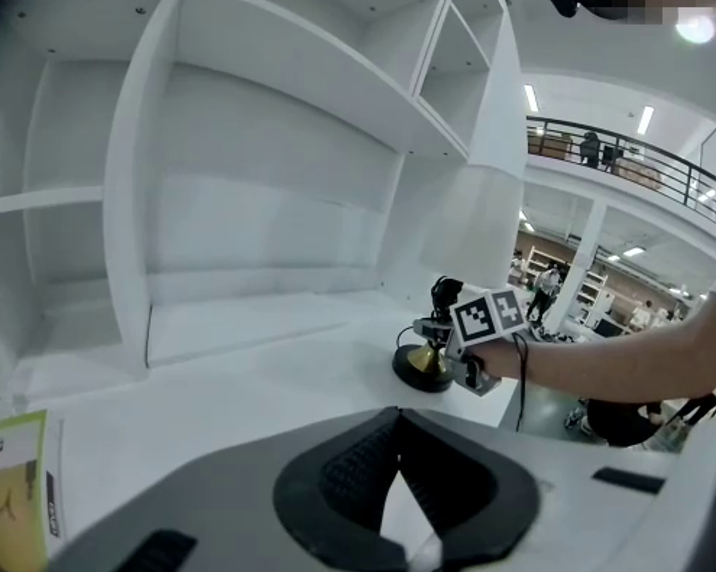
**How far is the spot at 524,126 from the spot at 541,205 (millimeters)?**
It's about 3083 millimeters.

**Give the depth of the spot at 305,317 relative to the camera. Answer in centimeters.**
Around 52.8 centimeters.

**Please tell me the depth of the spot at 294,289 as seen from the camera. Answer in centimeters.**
About 64.1 centimeters.

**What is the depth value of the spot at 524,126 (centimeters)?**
About 130.1 centimeters from the camera.

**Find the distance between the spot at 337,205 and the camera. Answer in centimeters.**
The camera is 64.8 centimeters from the spot at 337,205.

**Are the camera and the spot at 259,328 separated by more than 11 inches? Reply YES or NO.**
YES

